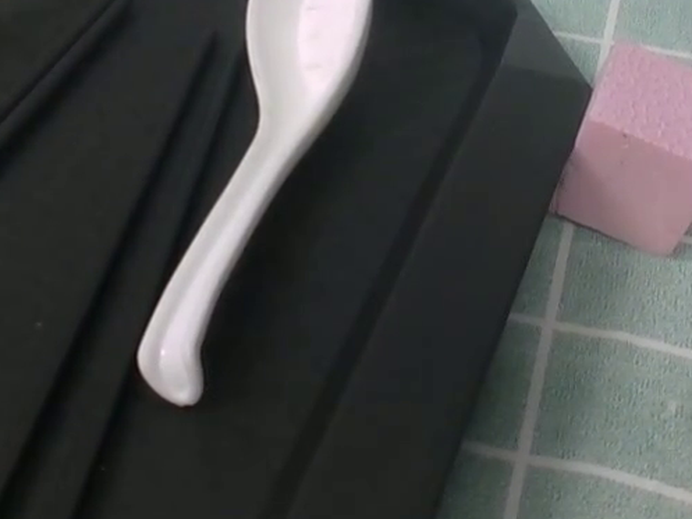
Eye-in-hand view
**Question:** Is the large glossy black plastic tray located at 449,226 nearer the camera than the point at 419,502, or is it the reverse?
**Answer:** The nearer one is the point at 419,502.

**Question:** For this image, determine the depth of the point at 279,24.
**Answer:** That's 32.8 centimeters.

**Question:** Can you tell how far the point at 319,373 is from the camera?
**Answer:** The point at 319,373 sits about 28.8 centimeters away.

**Question:** depth from camera for the point at 85,422
**Answer:** Its depth is about 27.7 centimeters.

**Question:** Estimate how far from the lens the point at 421,210 is.
**Answer:** 32.6 centimeters or so.

**Question:** Work out how far the point at 664,317 is from the camera's viewpoint.
**Answer:** 30.9 centimeters from the camera.

